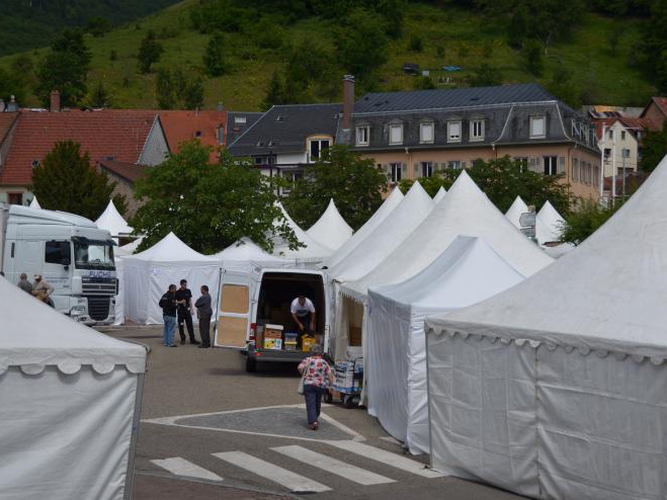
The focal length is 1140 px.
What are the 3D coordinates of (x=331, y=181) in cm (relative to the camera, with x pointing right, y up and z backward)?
(-11, 374, -6247)

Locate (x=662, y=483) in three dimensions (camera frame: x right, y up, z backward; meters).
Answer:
(3.05, -2.16, -10.57)

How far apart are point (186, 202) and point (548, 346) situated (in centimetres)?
3138

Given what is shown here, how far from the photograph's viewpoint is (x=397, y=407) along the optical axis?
16.3 meters

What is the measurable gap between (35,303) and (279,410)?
10.3 metres

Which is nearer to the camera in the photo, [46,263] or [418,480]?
[418,480]

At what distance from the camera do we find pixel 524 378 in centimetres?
1251

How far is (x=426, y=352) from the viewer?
47.4 ft

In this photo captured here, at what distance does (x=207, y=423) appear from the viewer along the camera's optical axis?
17.5 m

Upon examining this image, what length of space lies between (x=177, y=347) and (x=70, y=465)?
22.8 meters

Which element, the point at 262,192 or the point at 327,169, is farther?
the point at 327,169

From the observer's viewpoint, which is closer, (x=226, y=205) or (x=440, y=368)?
(x=440, y=368)

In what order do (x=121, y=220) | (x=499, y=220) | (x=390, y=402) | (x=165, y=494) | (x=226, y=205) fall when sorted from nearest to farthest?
(x=165, y=494), (x=390, y=402), (x=499, y=220), (x=226, y=205), (x=121, y=220)

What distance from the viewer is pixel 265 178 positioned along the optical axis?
42855 millimetres

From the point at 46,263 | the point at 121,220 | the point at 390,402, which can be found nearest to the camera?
the point at 390,402

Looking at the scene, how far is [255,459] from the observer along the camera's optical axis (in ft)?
48.2

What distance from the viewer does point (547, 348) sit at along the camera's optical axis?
12147mm

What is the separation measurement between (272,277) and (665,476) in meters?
14.6

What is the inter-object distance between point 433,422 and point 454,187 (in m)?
7.81

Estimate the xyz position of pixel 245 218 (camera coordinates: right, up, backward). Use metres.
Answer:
(-3.15, 1.14, -40.89)

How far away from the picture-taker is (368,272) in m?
23.4

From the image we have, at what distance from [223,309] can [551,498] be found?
547 inches

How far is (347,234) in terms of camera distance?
1954 inches
